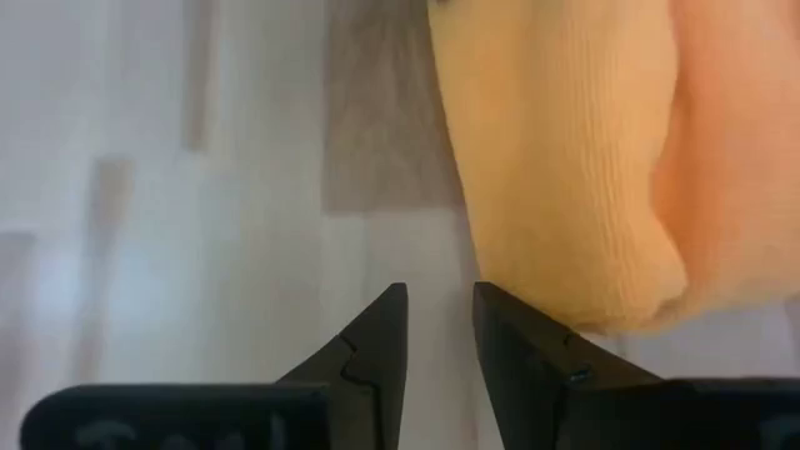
[request] which way in the cam pic up or down so the jaws face the cloth near <620, 99>
[reply] up
[request] Depth estimate for the cloth near <620, 99>, please. I need it in inches.
[reply] 4 inches
[request] Looking at the image, does the cloth near <620, 99> sit to the right of the end effector? Write 1 for yes and 0 for no.
[reply] 1
